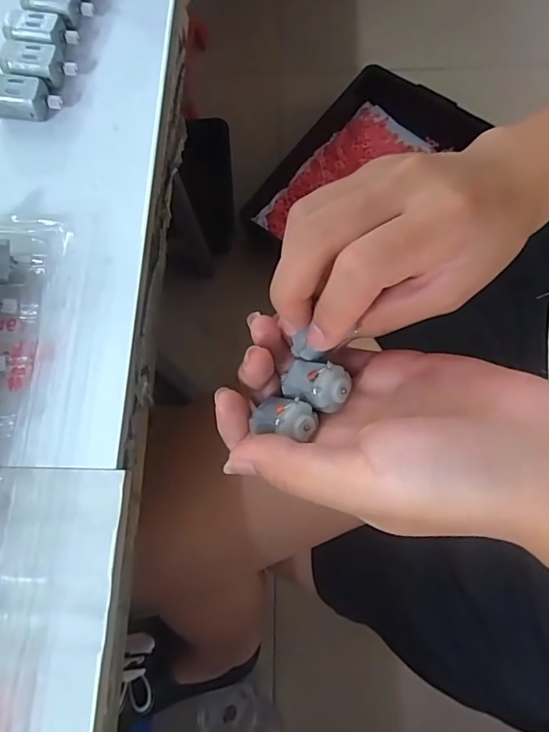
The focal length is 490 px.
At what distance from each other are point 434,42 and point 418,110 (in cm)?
94.8

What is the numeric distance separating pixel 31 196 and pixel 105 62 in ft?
0.27

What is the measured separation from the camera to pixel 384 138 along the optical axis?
109.3 centimetres

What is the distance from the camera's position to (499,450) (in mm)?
153

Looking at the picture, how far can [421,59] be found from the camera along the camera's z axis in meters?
1.72

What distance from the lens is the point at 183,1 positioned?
25.7cm

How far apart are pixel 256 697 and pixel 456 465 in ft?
2.61

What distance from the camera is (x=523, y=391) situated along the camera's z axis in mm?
169

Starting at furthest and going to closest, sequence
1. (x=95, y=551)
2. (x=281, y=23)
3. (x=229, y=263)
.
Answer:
(x=281, y=23), (x=229, y=263), (x=95, y=551)

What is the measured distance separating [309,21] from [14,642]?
5.757ft

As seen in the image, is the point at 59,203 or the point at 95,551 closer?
the point at 95,551

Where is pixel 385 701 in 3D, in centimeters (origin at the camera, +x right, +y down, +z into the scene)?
(16.9, 50.3, 82.5)

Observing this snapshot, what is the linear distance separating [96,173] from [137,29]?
3.60 inches

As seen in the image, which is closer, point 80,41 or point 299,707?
point 80,41

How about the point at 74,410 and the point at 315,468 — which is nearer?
the point at 315,468

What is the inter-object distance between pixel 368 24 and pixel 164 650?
181.5 cm

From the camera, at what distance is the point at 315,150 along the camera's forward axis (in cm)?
106.3

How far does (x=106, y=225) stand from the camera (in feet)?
0.71

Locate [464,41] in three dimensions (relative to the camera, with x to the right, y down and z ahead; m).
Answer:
(0.713, -1.223, 1.691)

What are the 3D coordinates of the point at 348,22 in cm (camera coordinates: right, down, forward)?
(24.5, -115.1, 150.2)

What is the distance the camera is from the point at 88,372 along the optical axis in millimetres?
205

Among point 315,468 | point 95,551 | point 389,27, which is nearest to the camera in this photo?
point 315,468

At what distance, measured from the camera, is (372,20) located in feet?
5.04
